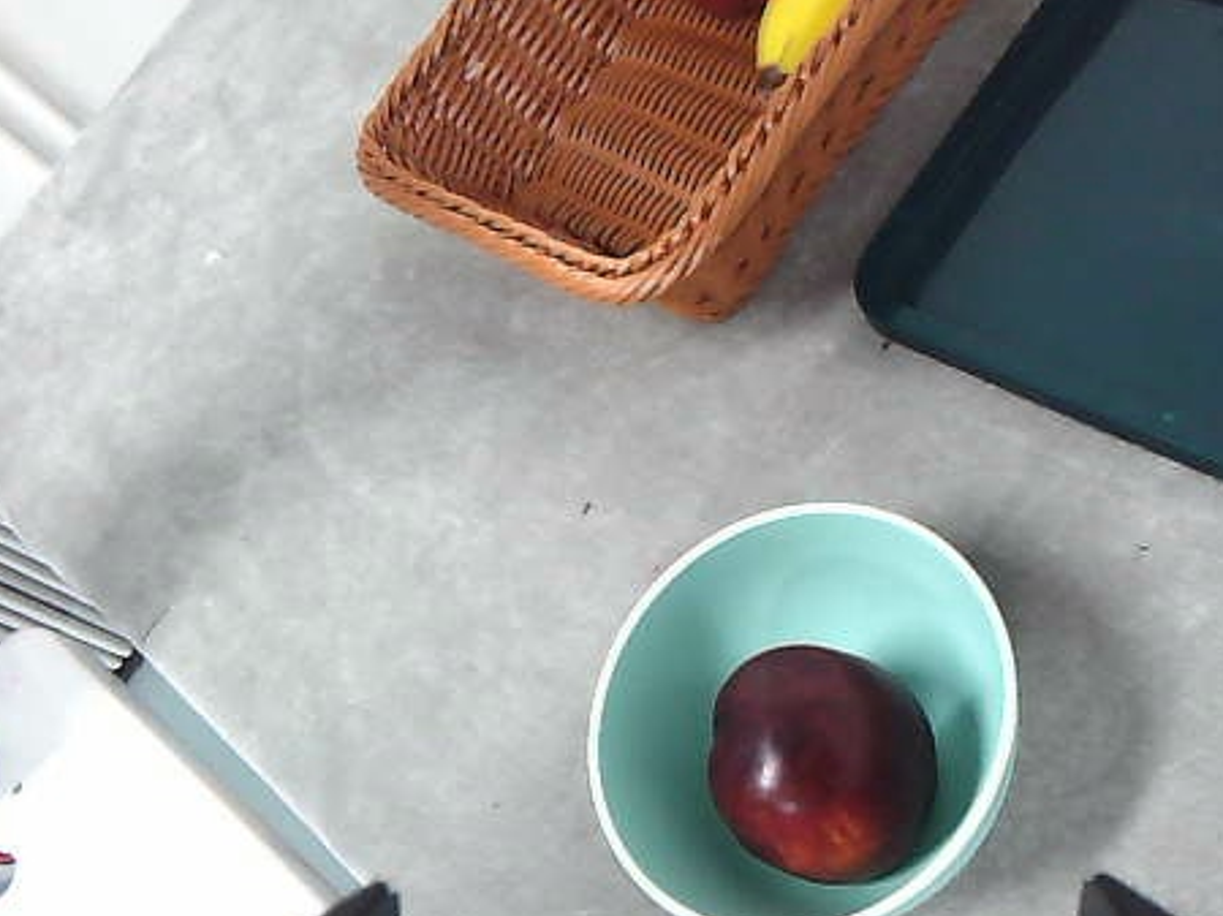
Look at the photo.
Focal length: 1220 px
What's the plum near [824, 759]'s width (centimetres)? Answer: 6.1 centimetres
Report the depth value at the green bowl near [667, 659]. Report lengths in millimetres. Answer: 360 millimetres
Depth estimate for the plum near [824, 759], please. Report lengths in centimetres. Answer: 30.9 centimetres
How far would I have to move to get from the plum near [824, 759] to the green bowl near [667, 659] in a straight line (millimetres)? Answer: 71 millimetres
